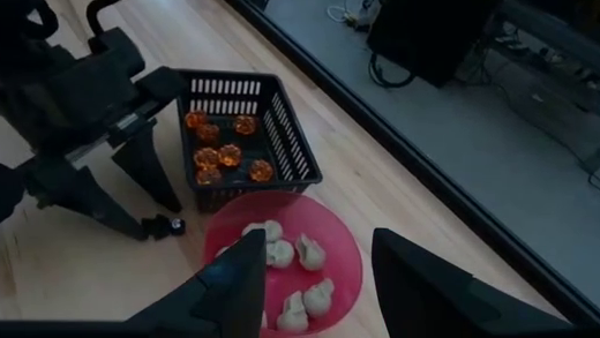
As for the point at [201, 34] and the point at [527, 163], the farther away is the point at [527, 163].
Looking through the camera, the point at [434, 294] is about 6.9 centimeters away.
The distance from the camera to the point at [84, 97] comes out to 21.8 centimeters.
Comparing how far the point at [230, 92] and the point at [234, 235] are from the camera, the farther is the point at [230, 92].
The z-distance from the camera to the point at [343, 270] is 29.7 centimeters.
